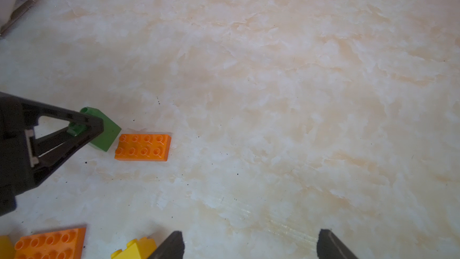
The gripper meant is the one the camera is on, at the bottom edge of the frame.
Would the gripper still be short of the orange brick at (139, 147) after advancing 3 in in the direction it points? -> yep
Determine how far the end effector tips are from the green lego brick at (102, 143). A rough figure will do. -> 8 in
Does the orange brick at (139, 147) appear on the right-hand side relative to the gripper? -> nope
